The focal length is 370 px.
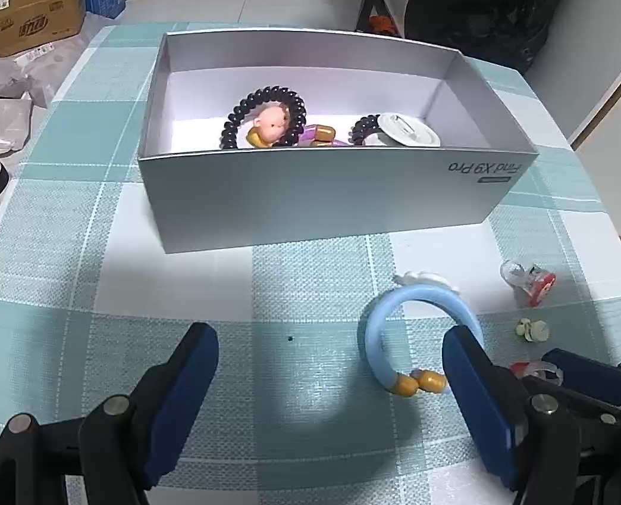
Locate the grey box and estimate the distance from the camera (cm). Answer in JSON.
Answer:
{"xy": [329, 197], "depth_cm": 15.1}

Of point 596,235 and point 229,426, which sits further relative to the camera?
point 596,235

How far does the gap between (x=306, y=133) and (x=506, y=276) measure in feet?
0.46

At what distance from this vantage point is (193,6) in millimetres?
1069

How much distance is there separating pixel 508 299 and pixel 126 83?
28.4 centimetres

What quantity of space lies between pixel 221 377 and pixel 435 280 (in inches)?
4.46

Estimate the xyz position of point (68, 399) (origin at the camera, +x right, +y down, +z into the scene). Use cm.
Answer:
(-10.2, 6.2, 12.0)

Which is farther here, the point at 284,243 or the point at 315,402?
the point at 284,243

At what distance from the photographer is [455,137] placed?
0.21 metres

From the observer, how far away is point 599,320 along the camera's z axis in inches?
7.17

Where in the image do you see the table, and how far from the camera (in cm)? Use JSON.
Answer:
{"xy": [91, 251], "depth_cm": 15.5}

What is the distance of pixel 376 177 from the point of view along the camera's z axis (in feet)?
0.48

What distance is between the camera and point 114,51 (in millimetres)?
235

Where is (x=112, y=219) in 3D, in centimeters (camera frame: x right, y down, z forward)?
(-10.0, -1.6, 16.6)

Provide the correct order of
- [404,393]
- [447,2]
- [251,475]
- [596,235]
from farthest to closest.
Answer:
[447,2], [596,235], [404,393], [251,475]

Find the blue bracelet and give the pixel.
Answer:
(418,340)

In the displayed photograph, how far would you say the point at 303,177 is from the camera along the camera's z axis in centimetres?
13.6

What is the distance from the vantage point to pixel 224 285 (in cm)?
16.1

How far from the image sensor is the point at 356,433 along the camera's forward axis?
0.14 meters

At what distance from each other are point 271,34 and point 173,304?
0.474 ft
